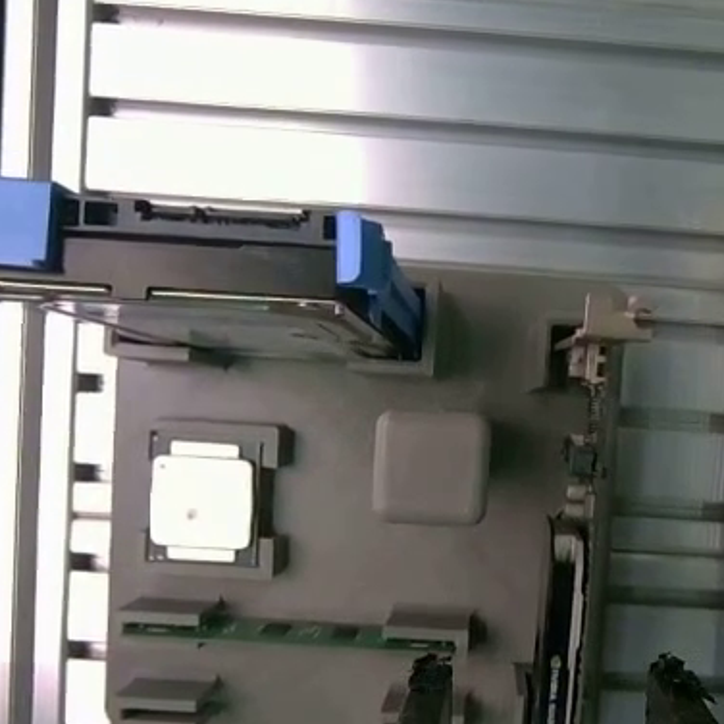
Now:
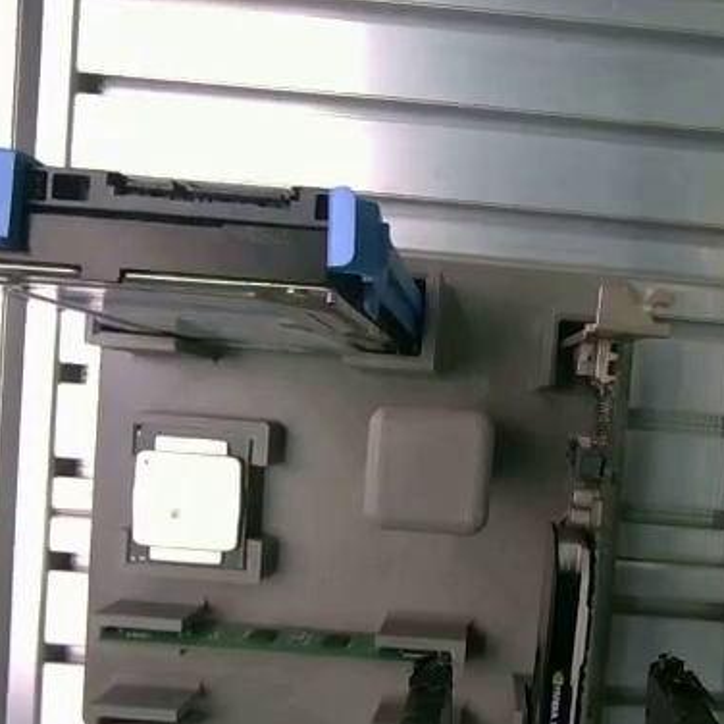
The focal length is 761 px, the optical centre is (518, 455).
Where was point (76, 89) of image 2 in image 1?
[88, 112]
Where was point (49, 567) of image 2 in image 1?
[70, 567]
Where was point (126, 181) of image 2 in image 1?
[151, 208]
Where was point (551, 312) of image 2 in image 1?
[544, 318]
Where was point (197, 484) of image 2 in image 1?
[211, 486]
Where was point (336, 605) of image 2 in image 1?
[344, 599]
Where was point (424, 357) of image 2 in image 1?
[424, 361]
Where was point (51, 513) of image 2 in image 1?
[71, 516]
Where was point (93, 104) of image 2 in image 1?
[105, 127]
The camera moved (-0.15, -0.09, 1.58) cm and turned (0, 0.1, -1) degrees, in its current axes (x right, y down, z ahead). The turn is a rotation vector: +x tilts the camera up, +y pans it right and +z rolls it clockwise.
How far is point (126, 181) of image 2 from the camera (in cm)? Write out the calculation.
Match in image 1: (151, 208)
Lens distortion: small
With the camera's turn undone = (151, 208) rotated by (0, -0.1, 1) degrees = (154, 201)
Shift in x = 154 - 126 = 28 px
Pixels from centre = 154 - 518 = -364 px
Depth = (focal length * move right - pixels from centre * move ahead) / shift = (761 * (-0.15) - (-364) * 1.58) / 28 = (-114.15 - (-575.12)) / 28 = 460.97 / 28 = 16.5 cm
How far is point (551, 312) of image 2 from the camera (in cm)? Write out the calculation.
Match in image 1: (544, 318)
Lens distortion: small
With the camera's turn undone = (544, 318) rotated by (0, -0.1, 1) degrees = (545, 318)
Shift in x = 545 - 551 = -6 px, too small to triangulate
Estimated depth ≈ 27.6 cm
